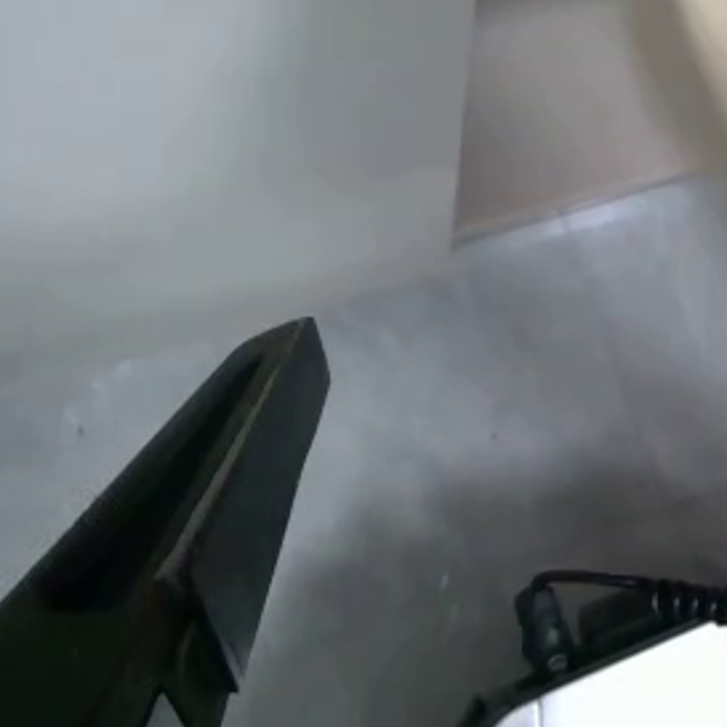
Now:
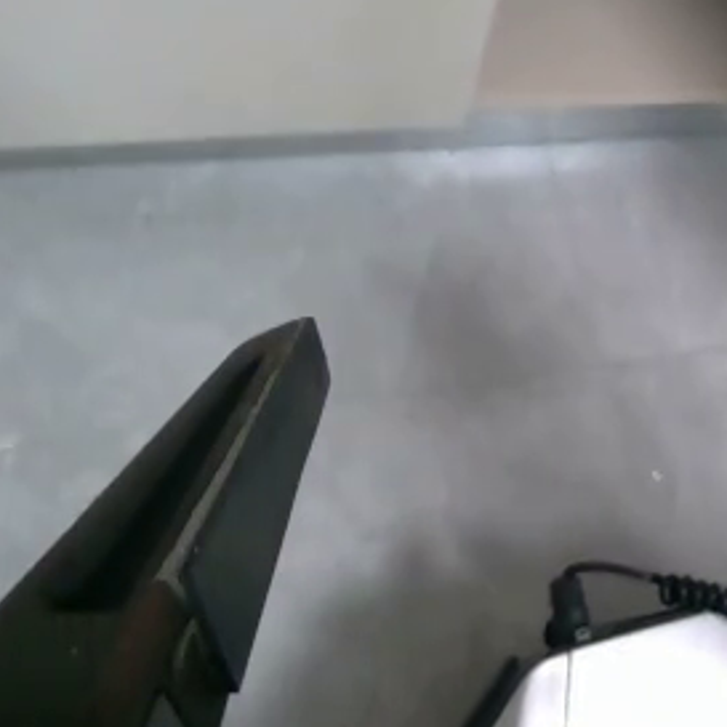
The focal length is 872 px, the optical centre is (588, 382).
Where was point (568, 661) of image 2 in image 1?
[539, 708]
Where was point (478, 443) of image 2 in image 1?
[447, 392]
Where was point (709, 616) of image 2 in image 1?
[712, 628]
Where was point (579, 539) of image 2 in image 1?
[579, 487]
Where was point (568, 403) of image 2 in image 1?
[550, 328]
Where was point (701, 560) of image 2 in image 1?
[725, 492]
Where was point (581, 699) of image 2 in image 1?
out of view
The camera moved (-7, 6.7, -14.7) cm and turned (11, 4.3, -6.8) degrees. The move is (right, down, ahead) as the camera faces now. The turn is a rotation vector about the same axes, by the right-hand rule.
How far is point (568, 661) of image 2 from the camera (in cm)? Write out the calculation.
Match in image 1: (539, 708)
Lens distortion: small
With the camera's turn undone = (539, 708) rotated by (-11, -4.3, 6.8) degrees = (412, 907)
Shift in y = 907 - 661 = 246 px
Pixels from centre = 907 - 382 = 525 px
Depth = (focal length * move down - pixels from centre * move ahead) / shift = (872 * 6.7 - 525 * (-14.7)) / 246 = (5842.4 - (-7717.5)) / 246 = 13559.9 / 246 = 55.1 cm
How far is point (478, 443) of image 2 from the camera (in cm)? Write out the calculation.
Match in image 1: (447, 392)
Lens distortion: small
With the camera's turn undone = (447, 392) rotated by (-11, -4.3, 6.8) degrees = (365, 541)
Shift in x = 365 - 478 = -113 px
Pixels from centre = 365 - 588 = -223 px
Depth = (focal length * move right - pixels from centre * move ahead) / shift = (872 * (-7) - (-223) * (-14.7)) / (-113) = (-6104 - 3278.1) / (-113) = -9382.1 / (-113) = 83.0 cm
